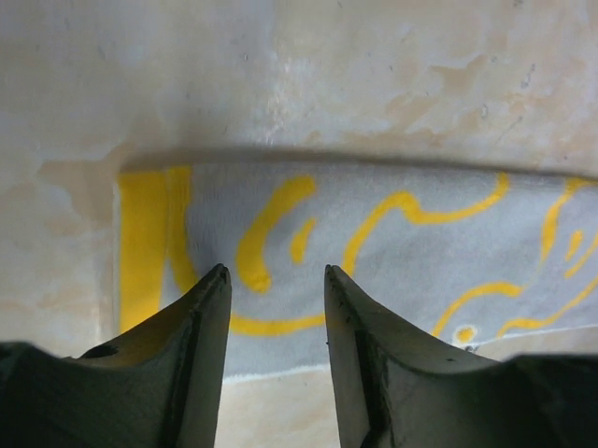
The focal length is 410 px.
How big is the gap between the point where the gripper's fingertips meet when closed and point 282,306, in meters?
0.046

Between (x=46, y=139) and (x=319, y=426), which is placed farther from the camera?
(x=319, y=426)

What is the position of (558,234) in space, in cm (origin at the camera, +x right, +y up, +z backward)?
(15.5, -0.6, -24.9)

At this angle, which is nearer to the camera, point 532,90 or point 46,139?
point 46,139

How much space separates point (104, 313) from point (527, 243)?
0.755 feet

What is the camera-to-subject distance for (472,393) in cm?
4.4

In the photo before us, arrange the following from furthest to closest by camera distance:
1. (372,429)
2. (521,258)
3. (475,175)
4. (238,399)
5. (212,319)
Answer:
(521,258) → (238,399) → (475,175) → (212,319) → (372,429)

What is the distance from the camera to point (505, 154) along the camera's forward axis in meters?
0.211

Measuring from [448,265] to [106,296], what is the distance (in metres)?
0.173

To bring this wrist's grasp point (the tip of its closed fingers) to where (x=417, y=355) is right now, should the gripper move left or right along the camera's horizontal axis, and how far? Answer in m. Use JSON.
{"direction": "right", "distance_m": 0.029}

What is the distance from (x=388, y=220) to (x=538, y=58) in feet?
0.328

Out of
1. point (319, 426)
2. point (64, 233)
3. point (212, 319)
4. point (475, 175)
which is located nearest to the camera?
point (212, 319)

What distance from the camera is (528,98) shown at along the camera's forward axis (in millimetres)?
198

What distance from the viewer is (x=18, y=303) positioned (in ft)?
0.476

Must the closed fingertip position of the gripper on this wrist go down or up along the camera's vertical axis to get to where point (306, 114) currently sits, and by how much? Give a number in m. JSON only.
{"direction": "up", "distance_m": 0.061}

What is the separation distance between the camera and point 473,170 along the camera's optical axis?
207mm

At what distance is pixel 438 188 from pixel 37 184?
0.539 ft

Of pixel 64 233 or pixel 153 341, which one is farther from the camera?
pixel 64 233

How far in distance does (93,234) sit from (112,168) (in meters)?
0.027

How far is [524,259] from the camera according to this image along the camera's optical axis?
0.251 metres

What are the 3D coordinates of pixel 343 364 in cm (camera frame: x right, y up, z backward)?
(1.1, -3.6, -10.5)

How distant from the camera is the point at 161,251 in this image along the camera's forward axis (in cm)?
15.4

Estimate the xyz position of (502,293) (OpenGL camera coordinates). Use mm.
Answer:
(129, -44, -263)

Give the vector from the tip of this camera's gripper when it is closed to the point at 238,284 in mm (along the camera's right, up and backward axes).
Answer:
(-18, -7, -25)

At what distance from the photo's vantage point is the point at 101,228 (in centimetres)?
14.4

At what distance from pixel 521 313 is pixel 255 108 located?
0.245 meters

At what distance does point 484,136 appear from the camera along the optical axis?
198 millimetres
